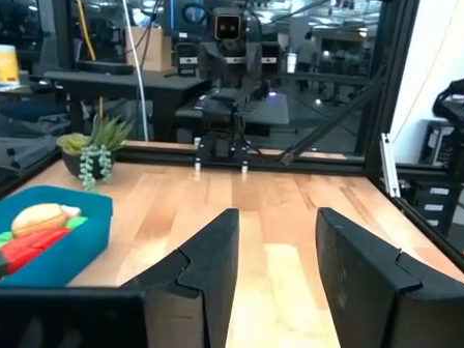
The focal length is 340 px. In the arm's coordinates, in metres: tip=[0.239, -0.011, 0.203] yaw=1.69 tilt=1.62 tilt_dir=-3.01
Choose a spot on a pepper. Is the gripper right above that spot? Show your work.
Pepper: pixel (13, 255)
Going straight down, the gripper lands: below the picture
Gap right in the picture ≈ -0.230 m
Gap up in the picture ≈ 0.187 m
Picture right, in the arm's axes = (cos(yaw), sin(yaw)) = (cos(1.69), sin(1.69)) = (-0.119, 0.993)
Picture up, in the arm's axes = (-sin(yaw), cos(yaw)) = (-0.993, -0.119)
Move = gap right × picture right + gap up × picture up = -0.230 × (-0.119, 0.993) + 0.187 × (-0.993, -0.119) = (-0.158, -0.251) m
Target = tip + move = (0.239, -0.011) + (-0.158, -0.251) = (0.081, -0.262) m
Length of the move = √((-0.158)² + (-0.251)²) = 0.297 m
Lined up (within 0.02 m)? 0.297 ≥ 0.02, so no
